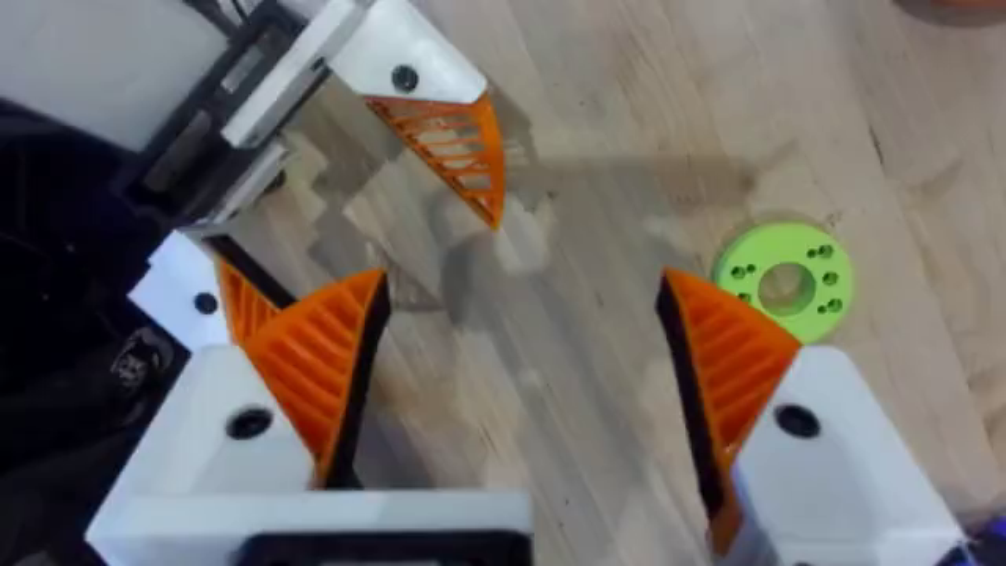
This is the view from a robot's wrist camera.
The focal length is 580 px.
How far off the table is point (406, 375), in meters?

0.000

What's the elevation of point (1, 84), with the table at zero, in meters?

0.250

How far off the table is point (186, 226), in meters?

0.177

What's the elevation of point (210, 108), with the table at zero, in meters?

0.201

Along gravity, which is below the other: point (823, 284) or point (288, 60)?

point (823, 284)

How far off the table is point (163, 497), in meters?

0.350

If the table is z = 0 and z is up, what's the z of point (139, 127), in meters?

0.212

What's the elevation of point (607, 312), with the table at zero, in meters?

0.000

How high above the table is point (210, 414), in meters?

0.335

